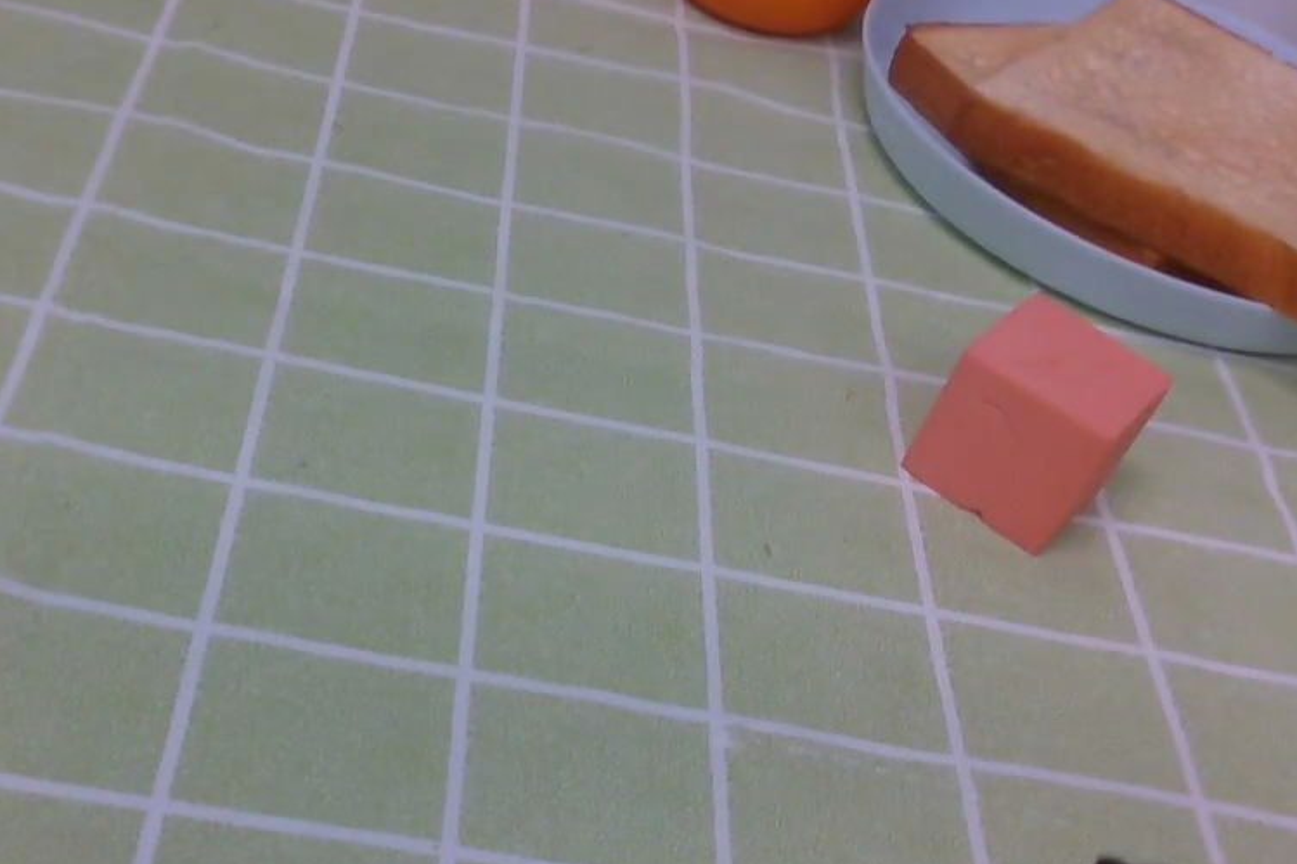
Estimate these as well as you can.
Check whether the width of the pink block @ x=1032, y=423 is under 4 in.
Yes
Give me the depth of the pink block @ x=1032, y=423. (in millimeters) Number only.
330
